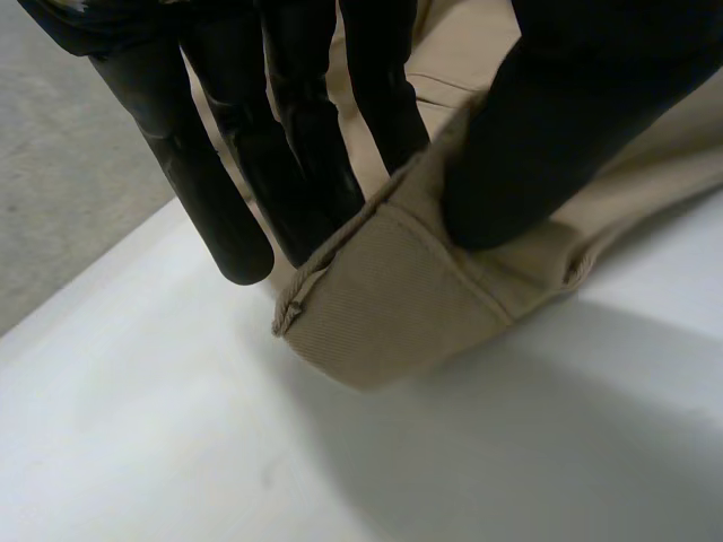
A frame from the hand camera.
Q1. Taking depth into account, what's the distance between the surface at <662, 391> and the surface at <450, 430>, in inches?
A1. Straight line: 3.7 in.

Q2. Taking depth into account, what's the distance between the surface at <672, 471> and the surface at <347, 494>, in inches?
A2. Straight line: 5.4 in.

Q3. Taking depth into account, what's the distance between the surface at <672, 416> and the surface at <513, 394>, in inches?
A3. Straight line: 2.5 in.

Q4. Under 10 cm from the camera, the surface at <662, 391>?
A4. No.

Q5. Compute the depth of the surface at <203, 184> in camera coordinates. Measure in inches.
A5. Its depth is about 4.8 in.

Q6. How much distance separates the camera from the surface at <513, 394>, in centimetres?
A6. Its depth is about 21.6 cm.

